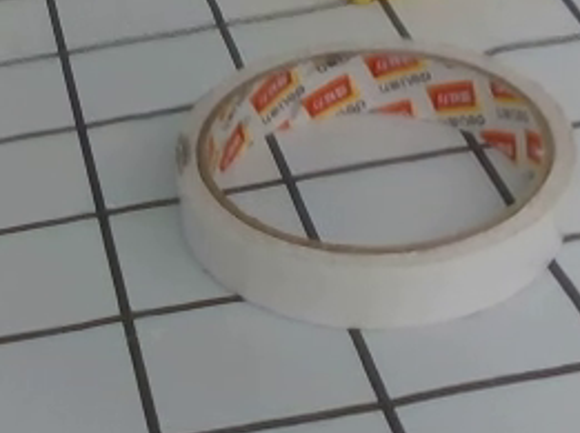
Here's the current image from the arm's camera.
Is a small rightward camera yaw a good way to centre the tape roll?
yes

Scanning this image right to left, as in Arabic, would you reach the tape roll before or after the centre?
before

